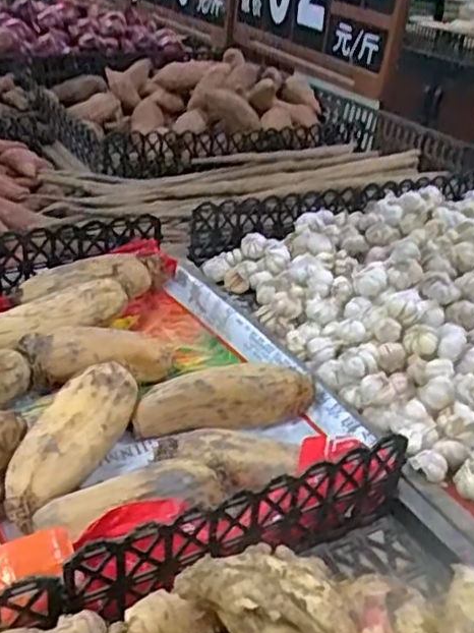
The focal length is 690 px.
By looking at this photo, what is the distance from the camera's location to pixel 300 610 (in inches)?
19.67

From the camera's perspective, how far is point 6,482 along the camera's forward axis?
68.6cm

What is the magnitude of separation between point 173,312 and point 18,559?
580mm

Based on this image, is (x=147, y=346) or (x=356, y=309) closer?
(x=147, y=346)

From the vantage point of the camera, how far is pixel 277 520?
656 millimetres

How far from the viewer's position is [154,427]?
0.827m

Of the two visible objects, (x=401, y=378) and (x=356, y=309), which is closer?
(x=401, y=378)

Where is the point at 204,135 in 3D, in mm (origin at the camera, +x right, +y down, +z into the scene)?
(-85, -473, 1808)

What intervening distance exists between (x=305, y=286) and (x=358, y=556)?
0.496m

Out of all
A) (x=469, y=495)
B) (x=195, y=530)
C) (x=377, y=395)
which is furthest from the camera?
(x=377, y=395)

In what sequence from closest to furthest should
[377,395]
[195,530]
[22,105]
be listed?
[195,530], [377,395], [22,105]

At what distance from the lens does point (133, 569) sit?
1.899 feet

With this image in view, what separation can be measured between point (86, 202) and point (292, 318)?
23.19 inches

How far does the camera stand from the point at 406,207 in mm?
1348

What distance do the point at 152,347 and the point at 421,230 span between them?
57.6 centimetres

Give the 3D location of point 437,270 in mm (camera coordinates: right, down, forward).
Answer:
(310, -71, 1085)

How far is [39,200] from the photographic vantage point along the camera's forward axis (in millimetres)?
1395

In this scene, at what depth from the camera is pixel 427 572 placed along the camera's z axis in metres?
0.699

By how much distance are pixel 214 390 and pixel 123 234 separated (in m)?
0.453

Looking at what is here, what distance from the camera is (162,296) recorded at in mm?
1144

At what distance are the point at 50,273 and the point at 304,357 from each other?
412mm

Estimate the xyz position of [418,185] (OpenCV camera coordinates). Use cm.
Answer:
(39.0, -28.1, 151.0)

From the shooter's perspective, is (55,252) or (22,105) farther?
(22,105)
